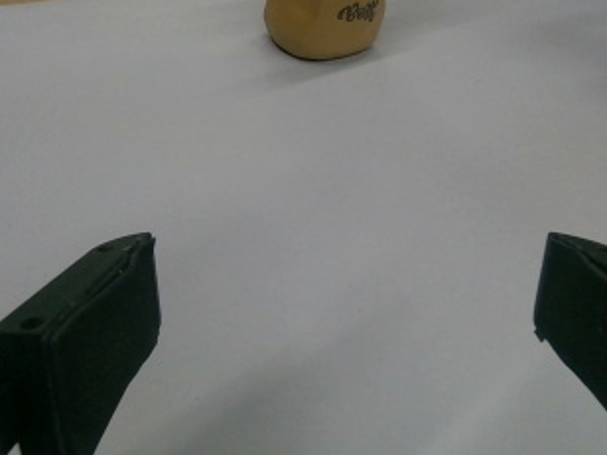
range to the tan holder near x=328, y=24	27.6 cm
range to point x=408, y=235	19.1 cm
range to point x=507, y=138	25.5 cm
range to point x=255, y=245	17.8 cm
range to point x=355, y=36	29.2 cm
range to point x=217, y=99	25.3 cm
